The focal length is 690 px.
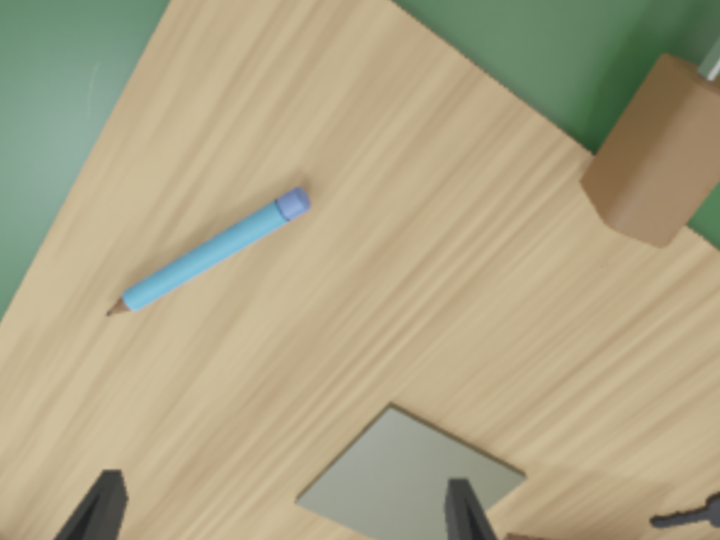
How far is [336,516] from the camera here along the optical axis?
30.9 centimetres

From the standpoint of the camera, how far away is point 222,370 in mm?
267

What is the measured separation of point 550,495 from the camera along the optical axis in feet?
1.009

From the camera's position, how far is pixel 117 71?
206 mm

